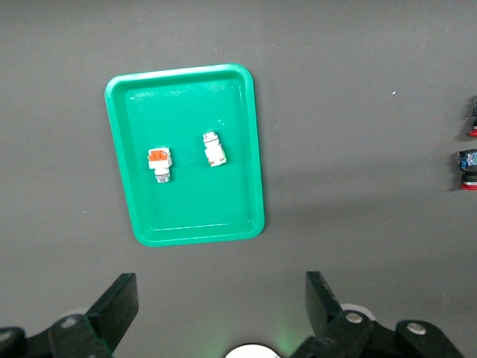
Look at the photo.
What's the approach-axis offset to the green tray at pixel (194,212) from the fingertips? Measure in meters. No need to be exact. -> 0.43 meters.
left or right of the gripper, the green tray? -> Left.
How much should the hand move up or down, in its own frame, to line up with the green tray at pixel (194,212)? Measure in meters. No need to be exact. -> Down by 0.04 meters.
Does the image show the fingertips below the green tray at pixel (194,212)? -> Yes.
